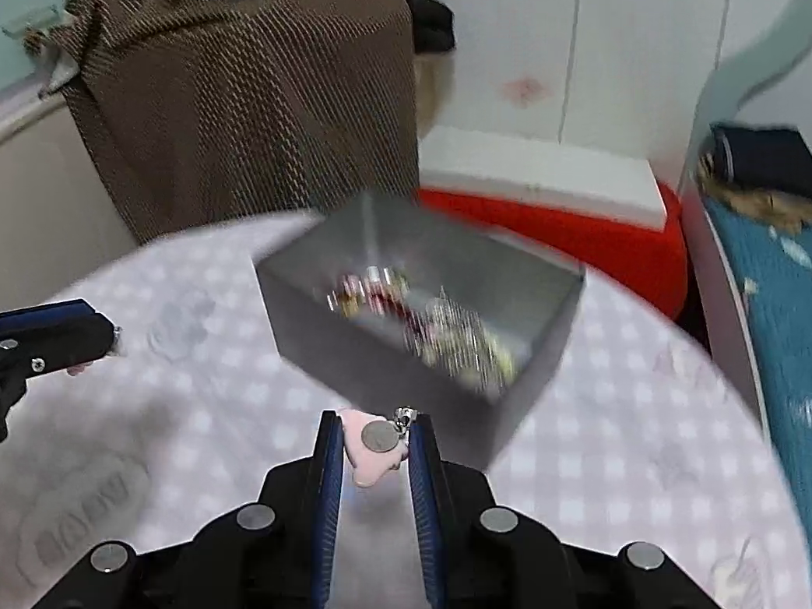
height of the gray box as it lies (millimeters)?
67
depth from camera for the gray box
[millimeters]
248
